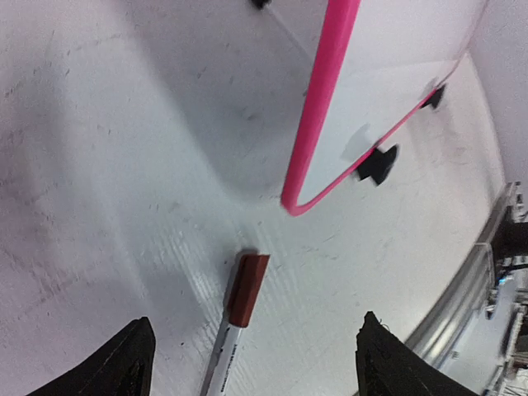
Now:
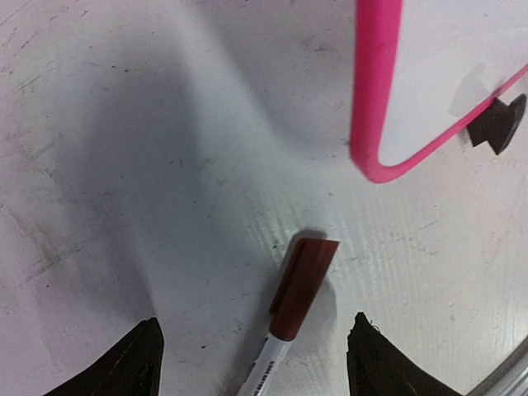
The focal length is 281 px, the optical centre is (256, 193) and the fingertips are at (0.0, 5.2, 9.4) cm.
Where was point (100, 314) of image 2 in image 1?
[98, 331]
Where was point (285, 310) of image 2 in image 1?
[239, 307]
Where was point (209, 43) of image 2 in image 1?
[172, 112]
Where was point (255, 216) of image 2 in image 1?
[210, 242]
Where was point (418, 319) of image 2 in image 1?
[331, 306]
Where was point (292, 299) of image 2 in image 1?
[242, 297]
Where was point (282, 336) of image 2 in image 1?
[240, 325]
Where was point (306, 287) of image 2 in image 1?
[251, 289]
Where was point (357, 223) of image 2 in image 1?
[279, 241]
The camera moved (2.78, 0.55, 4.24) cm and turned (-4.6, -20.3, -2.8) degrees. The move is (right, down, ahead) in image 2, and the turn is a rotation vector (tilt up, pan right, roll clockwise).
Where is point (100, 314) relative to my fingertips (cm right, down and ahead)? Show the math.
In image 1: (98, 331)
Lens distortion: noticeable, but triangulation still works here
Corrected for the turn = (98, 331) rotated by (4.6, 20.3, 2.8) degrees = (209, 285)
Disparity in x = 209 - 100 = 109 px
Pixels from centre = 209 - 256 = -47 px
Depth = (focal length * move right - pixels from centre * move ahead) / disparity = (281 * 2.78 - (-47) * 4.24) / 109 = (781.18 - (-199.28)) / 109 = 980.46 / 109 = 9.0 cm
Right of the camera ≈ -6.0 cm
Down from the camera ≈ 4.7 cm
From the fingertips = (right, down, depth) - fingertips = (-6.0, 4.7, 9.0) - (0.0, 5.2, 9.4) = (-6.0, -0.5, -0.4) cm
Between the fingers? no
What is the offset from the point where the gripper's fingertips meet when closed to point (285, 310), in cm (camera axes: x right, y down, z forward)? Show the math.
In image 1: (239, 307)
Lens distortion: too large to triangulate
Depth by eye ≈ 9.9 cm
Right of the camera ≈ 1.1 cm
Down from the camera ≈ 4.4 cm
From the fingertips = (right, down, depth) - fingertips = (1.1, 4.4, 9.9) - (0.0, 5.2, 9.4) = (1.1, -0.8, 0.5) cm
Between the fingers? maybe
